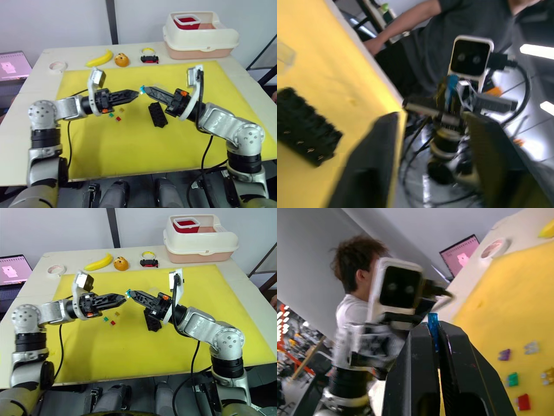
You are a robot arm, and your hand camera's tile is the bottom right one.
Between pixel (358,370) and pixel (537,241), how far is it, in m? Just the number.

0.518

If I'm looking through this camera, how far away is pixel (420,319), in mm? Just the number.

209

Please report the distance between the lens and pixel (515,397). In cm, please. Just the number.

25.4

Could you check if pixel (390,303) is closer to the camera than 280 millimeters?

Yes.

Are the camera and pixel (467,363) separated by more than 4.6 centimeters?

Yes.

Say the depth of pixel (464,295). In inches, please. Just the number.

24.4

